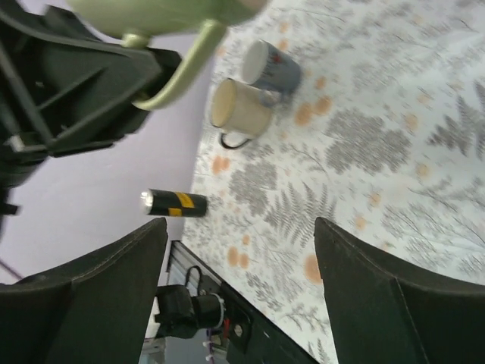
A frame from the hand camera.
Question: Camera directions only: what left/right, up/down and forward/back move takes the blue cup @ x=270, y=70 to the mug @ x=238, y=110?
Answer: left: 4.8 cm, down: 4.5 cm, forward: 6.0 cm

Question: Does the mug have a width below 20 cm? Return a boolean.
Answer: true

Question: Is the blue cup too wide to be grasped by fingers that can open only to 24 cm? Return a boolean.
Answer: false

